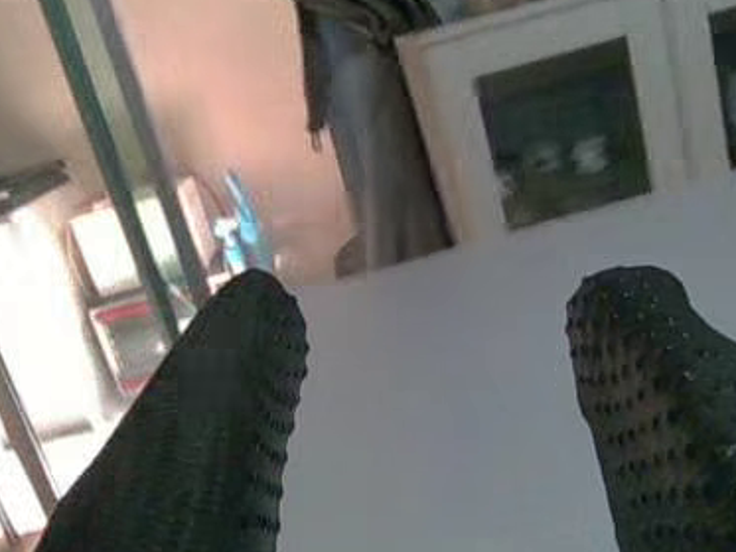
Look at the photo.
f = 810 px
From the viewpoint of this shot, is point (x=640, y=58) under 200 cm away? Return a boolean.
True
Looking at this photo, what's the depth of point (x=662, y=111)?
116.3 cm.
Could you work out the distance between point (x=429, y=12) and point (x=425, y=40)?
32.4 cm.
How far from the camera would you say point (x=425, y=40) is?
112.2 cm.
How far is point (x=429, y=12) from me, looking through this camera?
141.4 cm.
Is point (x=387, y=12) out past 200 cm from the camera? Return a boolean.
False
